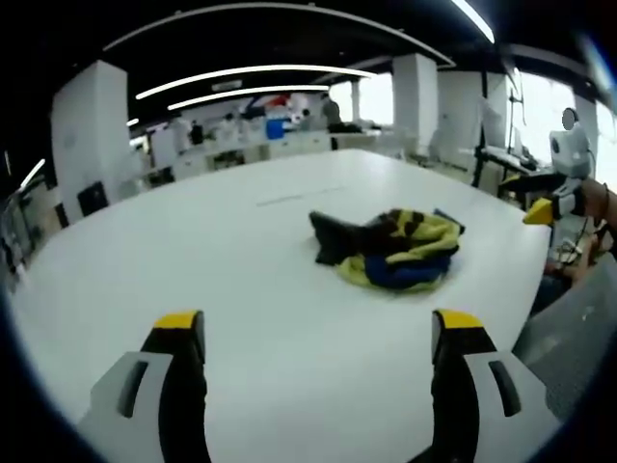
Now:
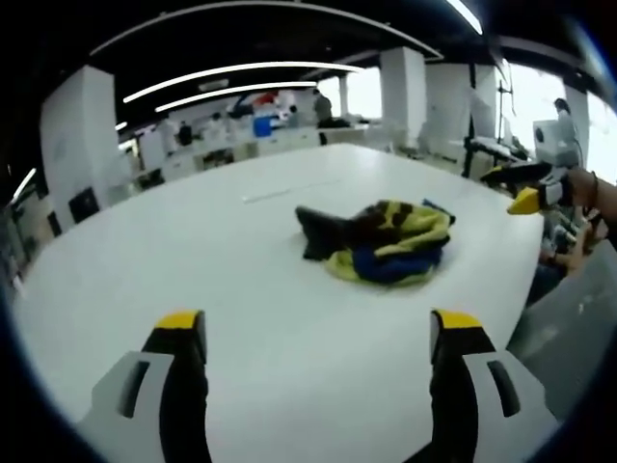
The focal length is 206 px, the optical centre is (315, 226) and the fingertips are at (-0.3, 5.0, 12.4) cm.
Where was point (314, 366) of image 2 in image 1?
[322, 367]
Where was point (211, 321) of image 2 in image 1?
[212, 322]
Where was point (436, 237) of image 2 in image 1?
[445, 246]
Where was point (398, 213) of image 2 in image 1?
[410, 222]
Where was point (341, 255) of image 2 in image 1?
[353, 260]
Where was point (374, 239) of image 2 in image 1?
[385, 246]
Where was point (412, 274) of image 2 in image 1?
[421, 281]
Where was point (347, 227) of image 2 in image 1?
[360, 233]
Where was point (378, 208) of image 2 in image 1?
[390, 216]
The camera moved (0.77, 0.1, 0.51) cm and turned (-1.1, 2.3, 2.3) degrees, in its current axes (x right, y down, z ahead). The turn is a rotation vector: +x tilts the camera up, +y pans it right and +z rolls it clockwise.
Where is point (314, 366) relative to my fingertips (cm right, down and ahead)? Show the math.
Same point in image 1: (322, 367)
Lens distortion: too large to triangulate
Depth by eye ~ 16.3 cm
Right of the camera ~ -0.1 cm
Down from the camera ~ 13.3 cm
From the fingertips = (right, down, depth) - fingertips = (-0.1, 13.3, 16.3) - (-0.3, 5.0, 12.4) = (0.2, 8.3, 3.9) cm
Would closing now pinch that exact spot? no
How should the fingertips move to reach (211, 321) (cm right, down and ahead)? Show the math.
Same point in image 1: (212, 322)
Lens distortion: too large to triangulate
Depth by eye ~ 20.7 cm
Right of the camera ~ -12.7 cm
Down from the camera ~ 11.6 cm
From the fingertips = (right, down, depth) - fingertips = (-12.7, 11.6, 20.7) - (-0.3, 5.0, 12.4) = (-12.4, 6.6, 8.3) cm
Would closing now pinch that exact spot? no
